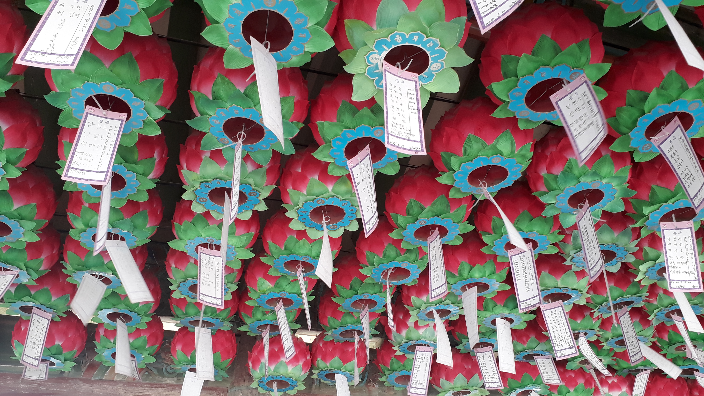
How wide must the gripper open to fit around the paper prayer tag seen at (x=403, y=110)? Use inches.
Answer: 3.2 in.
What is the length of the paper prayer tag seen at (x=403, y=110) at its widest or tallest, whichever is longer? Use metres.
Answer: 0.197 m.
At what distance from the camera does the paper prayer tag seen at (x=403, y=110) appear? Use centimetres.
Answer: 128.0 cm.
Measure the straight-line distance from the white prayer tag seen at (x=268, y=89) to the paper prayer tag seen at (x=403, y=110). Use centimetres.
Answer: 29.9 cm.
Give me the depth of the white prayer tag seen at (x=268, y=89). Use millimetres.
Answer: 1208 mm.
